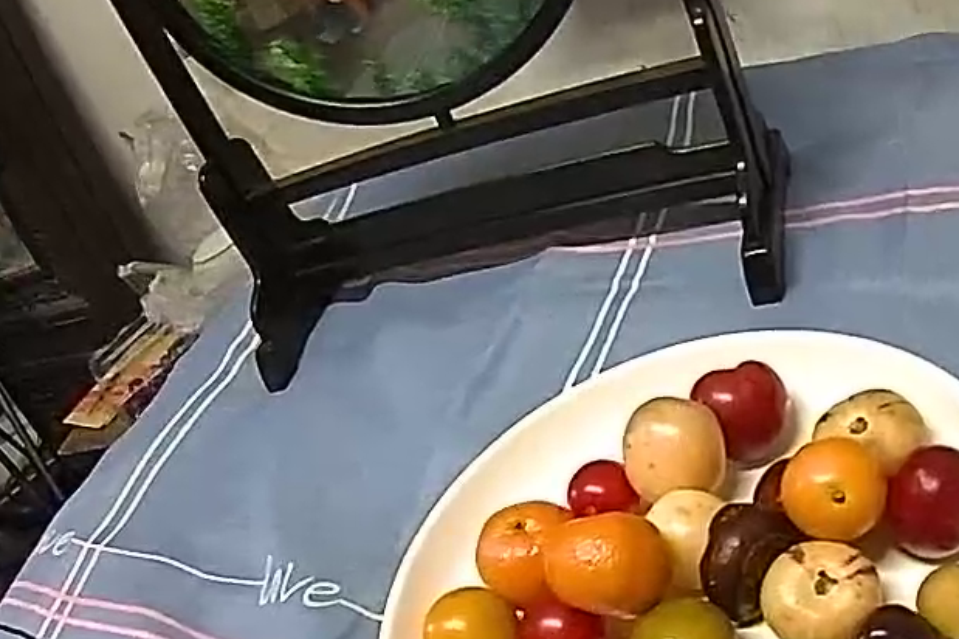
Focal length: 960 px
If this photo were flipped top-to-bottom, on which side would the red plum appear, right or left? right
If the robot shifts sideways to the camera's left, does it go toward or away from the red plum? away from
